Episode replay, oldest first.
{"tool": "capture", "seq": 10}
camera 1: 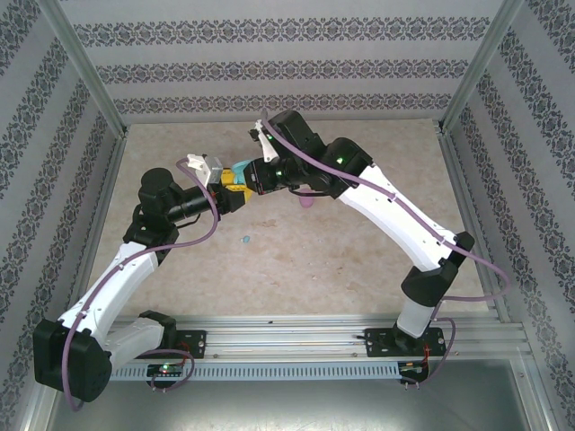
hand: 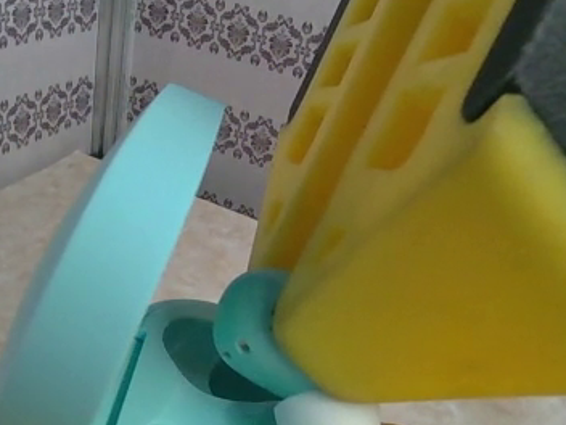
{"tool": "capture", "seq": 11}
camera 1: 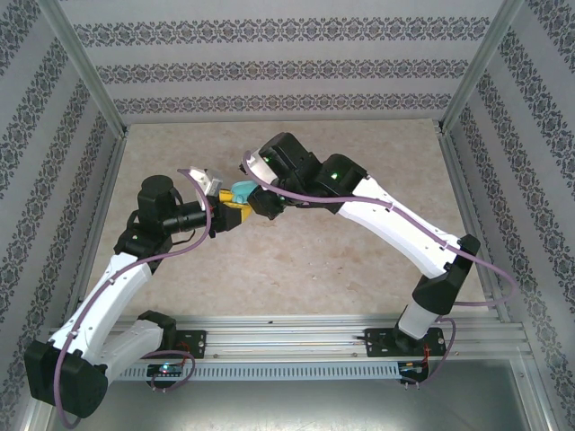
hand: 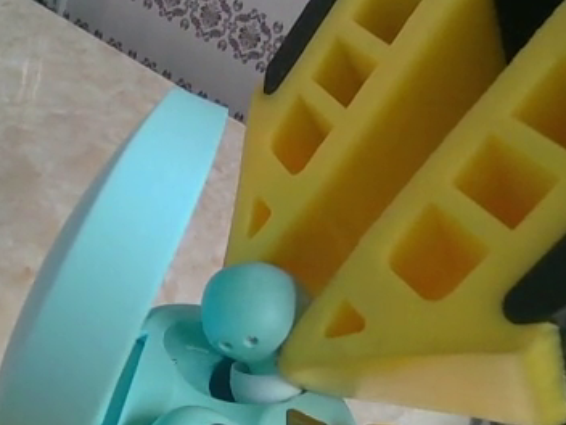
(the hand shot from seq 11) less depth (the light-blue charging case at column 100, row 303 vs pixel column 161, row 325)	The light-blue charging case at column 100, row 303
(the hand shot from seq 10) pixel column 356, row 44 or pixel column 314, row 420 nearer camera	Pixel column 314, row 420
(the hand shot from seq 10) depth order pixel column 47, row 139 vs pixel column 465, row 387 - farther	Pixel column 47, row 139
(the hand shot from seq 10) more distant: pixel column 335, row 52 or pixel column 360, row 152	Pixel column 335, row 52
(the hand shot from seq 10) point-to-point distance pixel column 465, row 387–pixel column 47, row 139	84.0 centimeters
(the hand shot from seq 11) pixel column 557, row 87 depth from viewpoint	8.0 centimeters
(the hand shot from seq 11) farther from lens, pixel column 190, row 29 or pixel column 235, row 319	Pixel column 190, row 29
